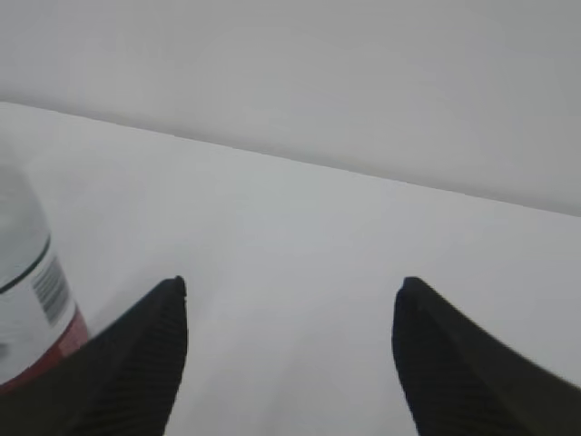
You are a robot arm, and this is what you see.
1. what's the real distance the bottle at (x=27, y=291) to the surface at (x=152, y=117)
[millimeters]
415 mm
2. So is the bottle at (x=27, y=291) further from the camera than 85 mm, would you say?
yes
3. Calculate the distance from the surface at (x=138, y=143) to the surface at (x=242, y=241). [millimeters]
225 mm
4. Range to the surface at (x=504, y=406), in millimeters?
66 mm
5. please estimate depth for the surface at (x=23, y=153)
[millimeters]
492 mm
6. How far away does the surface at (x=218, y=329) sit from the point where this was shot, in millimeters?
289 mm
